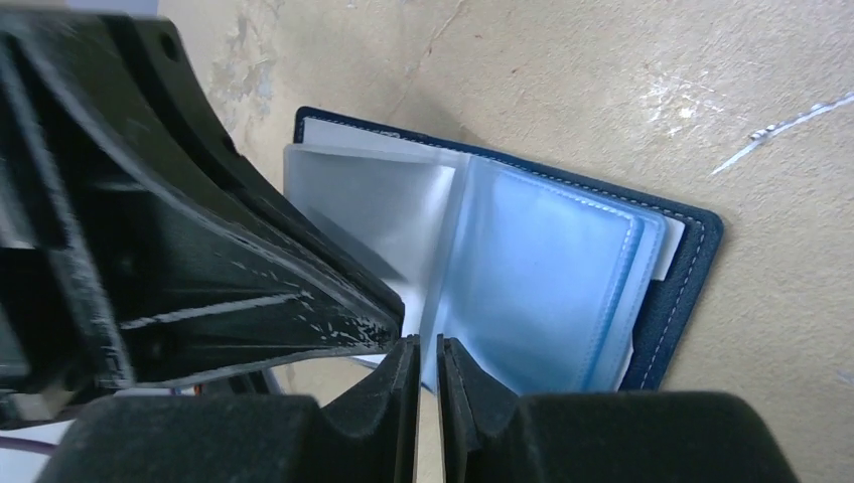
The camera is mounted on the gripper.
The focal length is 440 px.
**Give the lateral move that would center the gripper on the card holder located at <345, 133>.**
Compared with the fingertips, the card holder located at <345, 133> sits off to the side by 3.4 cm to the left.

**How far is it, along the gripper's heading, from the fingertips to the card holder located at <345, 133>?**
Measured along the approach axis, the fingertips are short of the card holder located at <345, 133> by 8.6 cm.

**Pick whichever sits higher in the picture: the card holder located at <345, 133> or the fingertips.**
The card holder located at <345, 133> is higher in the picture.

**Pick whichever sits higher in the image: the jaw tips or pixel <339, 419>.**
In the image, the jaw tips appear higher than pixel <339, 419>.

